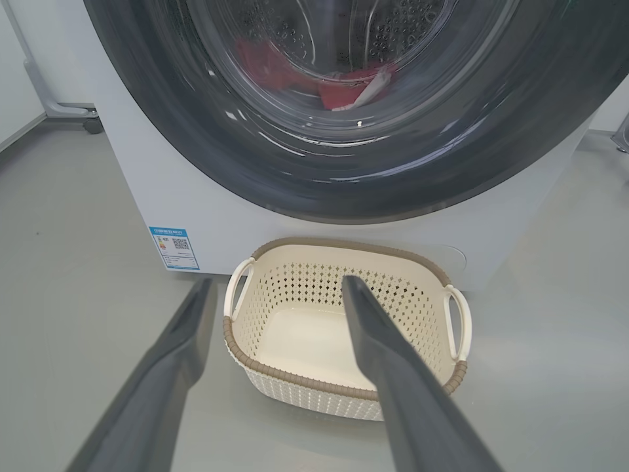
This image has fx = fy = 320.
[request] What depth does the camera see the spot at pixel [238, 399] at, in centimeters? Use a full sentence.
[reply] Measured from the camera, the spot at pixel [238, 399] is 44 cm away.
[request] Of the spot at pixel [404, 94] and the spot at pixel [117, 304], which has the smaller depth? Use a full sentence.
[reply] Measured from the camera, the closer of the spot at pixel [404, 94] and the spot at pixel [117, 304] is the spot at pixel [404, 94].
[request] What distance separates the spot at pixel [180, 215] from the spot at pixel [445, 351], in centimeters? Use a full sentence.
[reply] The distance from the spot at pixel [180, 215] to the spot at pixel [445, 351] is 41 cm.
